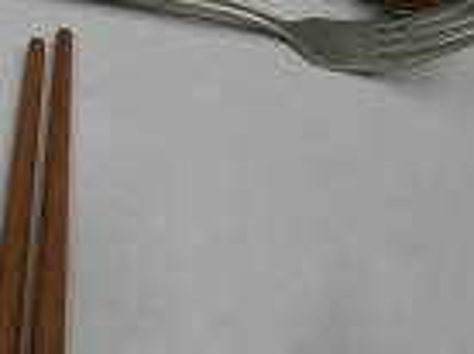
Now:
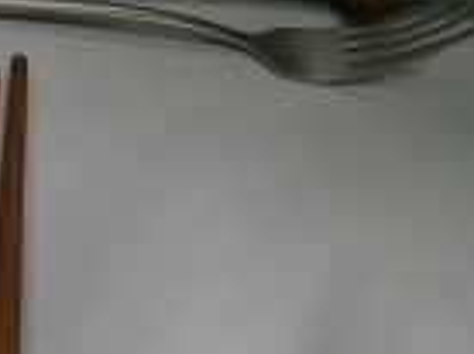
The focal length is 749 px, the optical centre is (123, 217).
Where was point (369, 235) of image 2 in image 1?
[398, 216]
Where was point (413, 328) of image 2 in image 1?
[440, 305]
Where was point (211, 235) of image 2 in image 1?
[246, 208]
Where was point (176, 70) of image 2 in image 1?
[214, 52]
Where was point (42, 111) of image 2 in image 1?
[85, 84]
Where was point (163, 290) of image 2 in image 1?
[200, 257]
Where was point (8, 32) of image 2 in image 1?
[53, 8]
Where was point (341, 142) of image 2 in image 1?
[373, 128]
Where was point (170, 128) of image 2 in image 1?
[208, 107]
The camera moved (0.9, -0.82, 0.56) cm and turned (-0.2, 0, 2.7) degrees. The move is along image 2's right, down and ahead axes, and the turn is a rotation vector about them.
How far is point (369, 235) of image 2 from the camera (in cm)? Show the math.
Match in image 1: (398, 216)
Lens distortion: small
Corrected for the turn = (398, 216) rotated by (0.2, 0, -2.7) degrees = (398, 200)
Shift in y = 200 − 235 = -35 px
Pixels from centre = 200 − 217 = -17 px
Depth = (focal length × move down − pixels from centre × move ahead) / shift = (749 × (-0.82) − (-17) × 0.56) / (-35) = (-614.18 − (-9.52)) / (-35) = -604.66 / (-35) = 17.3 cm
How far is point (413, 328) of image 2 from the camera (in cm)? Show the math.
Match in image 1: (440, 305)
Lens distortion: small
Corrected for the turn = (440, 305) rotated by (0.2, 0, -2.7) degrees = (444, 287)
Shift in y = 287 − 328 = -41 px
Pixels from centre = 287 − 217 = 70 px
Depth = (focal length × move down − pixels from centre × move ahead) / shift = (749 × (-0.82) − 70 × 0.56) / (-41) = (-614.18 − 39.2) / (-41) = -653.38 / (-41) = 15.9 cm
